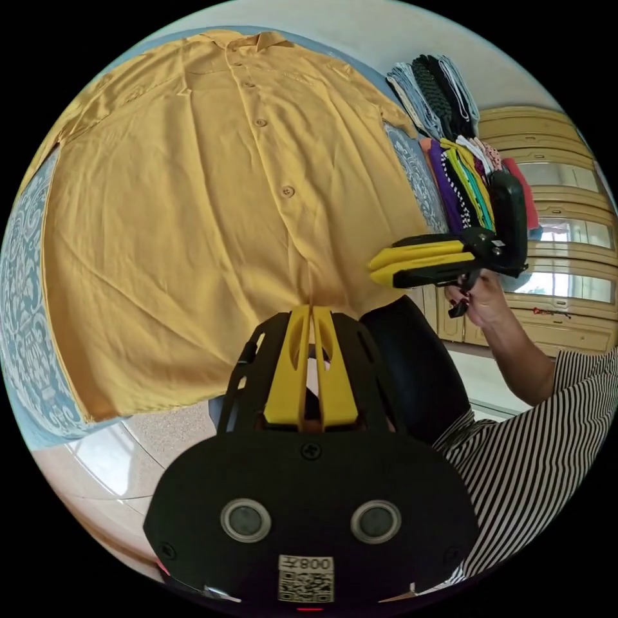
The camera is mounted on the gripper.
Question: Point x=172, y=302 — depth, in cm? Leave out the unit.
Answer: 13.7

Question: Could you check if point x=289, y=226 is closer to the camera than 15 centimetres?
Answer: no

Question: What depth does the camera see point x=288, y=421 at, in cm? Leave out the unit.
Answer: 6.0

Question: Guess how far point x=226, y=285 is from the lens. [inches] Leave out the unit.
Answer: 6.5

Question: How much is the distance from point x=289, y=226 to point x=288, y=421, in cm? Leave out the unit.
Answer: 19.6

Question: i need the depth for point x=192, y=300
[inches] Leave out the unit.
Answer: 5.8

